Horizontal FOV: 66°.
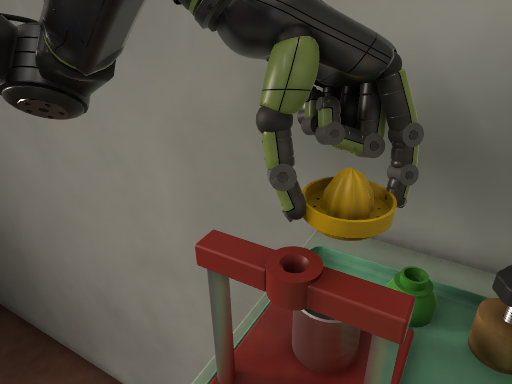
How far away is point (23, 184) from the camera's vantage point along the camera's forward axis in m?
1.01

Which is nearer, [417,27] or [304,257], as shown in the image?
[304,257]

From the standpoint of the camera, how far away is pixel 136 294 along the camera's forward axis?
3.118 feet

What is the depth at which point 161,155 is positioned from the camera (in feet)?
2.27

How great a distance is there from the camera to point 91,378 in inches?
49.38

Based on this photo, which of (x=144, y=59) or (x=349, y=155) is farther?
(x=144, y=59)

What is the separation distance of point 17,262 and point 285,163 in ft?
4.34

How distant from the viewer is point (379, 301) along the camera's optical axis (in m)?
0.21

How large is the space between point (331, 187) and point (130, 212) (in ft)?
2.13

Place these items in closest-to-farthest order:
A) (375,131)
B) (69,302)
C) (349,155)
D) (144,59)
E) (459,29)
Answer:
1. (375,131)
2. (459,29)
3. (349,155)
4. (144,59)
5. (69,302)

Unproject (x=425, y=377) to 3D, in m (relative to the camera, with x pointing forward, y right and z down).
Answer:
(0.342, 0.148, 0.162)

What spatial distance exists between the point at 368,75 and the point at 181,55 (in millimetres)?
411

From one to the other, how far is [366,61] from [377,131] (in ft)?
0.16

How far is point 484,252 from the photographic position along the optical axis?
18.43 inches

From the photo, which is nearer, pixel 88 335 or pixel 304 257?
pixel 304 257

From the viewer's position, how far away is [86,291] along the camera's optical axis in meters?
1.09

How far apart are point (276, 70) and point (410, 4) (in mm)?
263

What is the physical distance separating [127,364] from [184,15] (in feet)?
3.31

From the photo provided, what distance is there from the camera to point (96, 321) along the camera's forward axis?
3.744ft

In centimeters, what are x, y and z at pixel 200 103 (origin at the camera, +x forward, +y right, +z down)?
(59.7, -8.4, -13.5)

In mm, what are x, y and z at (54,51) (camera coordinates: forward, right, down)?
(361, -185, -129)

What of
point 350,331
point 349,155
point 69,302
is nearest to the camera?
point 350,331

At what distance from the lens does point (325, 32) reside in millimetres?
220
